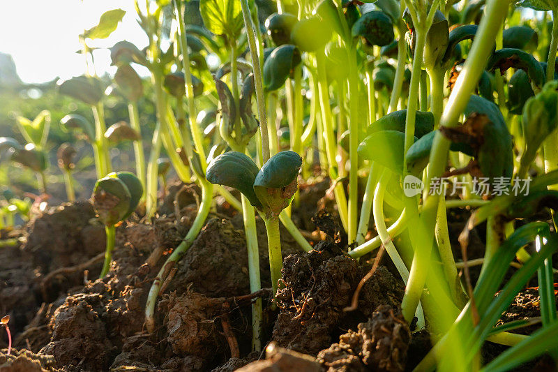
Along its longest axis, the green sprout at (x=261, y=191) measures 0.044 metres.
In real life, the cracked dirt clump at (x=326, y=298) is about 0.042 metres long.
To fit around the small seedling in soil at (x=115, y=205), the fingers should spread 0.019 metres.
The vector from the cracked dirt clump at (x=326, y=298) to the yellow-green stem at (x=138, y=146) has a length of 0.214 metres.
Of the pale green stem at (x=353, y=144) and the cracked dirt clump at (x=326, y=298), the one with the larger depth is the pale green stem.
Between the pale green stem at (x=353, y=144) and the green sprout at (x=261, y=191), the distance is 0.065 metres.
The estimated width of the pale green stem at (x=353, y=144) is 0.004 metres.
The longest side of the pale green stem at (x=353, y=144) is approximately 0.084 metres.
